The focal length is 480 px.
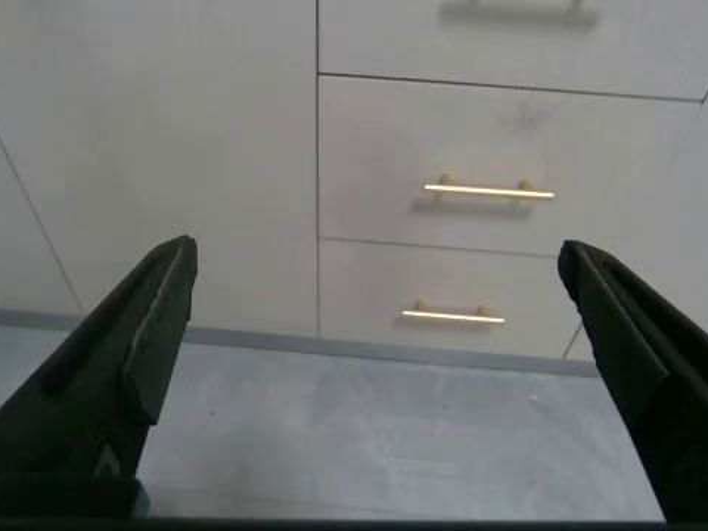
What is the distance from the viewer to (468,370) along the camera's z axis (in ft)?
2.790

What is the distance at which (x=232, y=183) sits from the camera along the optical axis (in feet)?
2.088

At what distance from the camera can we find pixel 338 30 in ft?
1.620

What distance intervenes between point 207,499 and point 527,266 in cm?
56.2

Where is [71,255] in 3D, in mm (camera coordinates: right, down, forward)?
(-442, -15, 749)

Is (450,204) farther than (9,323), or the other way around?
(9,323)

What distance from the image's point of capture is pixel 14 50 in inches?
20.61

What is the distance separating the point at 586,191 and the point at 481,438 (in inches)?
15.75

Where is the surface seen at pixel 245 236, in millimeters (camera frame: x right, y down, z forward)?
(-157, -42, 702)

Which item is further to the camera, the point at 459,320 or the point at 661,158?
the point at 459,320

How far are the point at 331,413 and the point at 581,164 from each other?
0.509 metres

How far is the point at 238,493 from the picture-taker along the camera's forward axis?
67.8 cm

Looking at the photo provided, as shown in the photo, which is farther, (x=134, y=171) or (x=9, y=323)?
(x=9, y=323)

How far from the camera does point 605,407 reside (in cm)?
81.8

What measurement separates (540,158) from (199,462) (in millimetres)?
627

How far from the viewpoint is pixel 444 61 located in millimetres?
509

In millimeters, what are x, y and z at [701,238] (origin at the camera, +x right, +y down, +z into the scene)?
(466, -37, 654)

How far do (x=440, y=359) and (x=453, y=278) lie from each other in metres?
0.198

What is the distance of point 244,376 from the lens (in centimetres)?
81.6

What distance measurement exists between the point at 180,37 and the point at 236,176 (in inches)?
6.94

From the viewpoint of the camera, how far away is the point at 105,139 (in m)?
0.599
